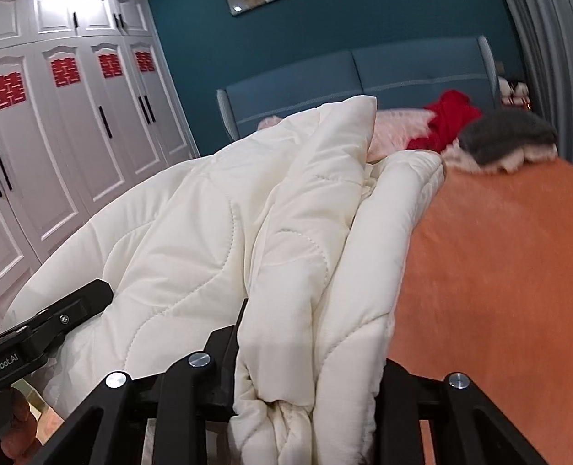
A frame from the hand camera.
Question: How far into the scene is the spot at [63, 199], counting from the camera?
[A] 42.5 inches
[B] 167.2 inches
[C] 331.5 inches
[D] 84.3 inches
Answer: A

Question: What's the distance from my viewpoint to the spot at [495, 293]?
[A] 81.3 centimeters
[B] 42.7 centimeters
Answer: B

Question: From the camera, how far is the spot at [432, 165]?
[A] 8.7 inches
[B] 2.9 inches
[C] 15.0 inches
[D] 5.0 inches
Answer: D

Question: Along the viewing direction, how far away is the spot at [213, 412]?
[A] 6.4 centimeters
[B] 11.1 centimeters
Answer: A

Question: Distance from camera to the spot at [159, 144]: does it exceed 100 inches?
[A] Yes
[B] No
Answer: B

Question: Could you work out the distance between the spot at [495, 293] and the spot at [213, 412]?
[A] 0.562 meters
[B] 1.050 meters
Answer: A

